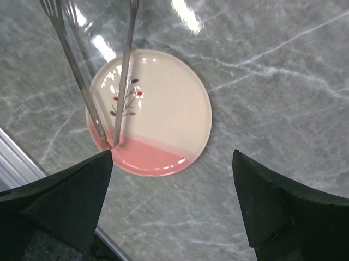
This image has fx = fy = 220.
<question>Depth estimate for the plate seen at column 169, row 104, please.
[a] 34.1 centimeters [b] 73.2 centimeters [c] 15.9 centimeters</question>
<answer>[a]</answer>
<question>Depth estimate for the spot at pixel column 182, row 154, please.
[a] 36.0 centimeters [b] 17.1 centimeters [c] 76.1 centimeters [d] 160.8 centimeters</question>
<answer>[a]</answer>
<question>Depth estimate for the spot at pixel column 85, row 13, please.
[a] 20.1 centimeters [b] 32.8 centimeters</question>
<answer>[b]</answer>
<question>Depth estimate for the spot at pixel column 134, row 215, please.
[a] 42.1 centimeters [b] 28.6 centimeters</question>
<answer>[a]</answer>
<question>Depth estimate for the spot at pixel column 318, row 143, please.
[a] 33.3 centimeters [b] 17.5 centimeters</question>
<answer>[a]</answer>
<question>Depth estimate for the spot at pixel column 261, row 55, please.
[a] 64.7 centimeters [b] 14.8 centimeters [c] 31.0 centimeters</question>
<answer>[c]</answer>
